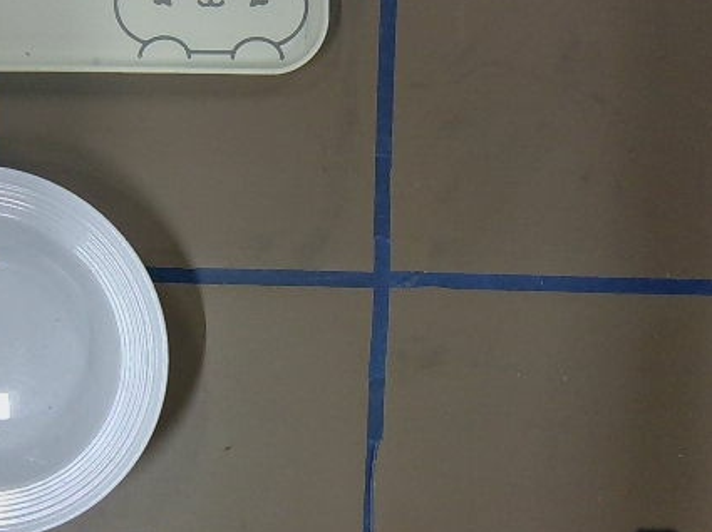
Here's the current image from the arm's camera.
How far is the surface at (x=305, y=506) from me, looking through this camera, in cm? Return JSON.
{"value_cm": 50.0}
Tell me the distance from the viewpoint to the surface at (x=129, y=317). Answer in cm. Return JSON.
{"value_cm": 46.0}
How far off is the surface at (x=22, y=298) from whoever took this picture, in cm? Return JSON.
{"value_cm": 47.7}
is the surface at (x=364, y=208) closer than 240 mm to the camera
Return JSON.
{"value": false}
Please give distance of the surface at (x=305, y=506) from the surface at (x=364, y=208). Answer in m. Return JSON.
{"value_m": 0.195}
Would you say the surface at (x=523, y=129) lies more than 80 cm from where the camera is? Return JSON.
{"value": false}
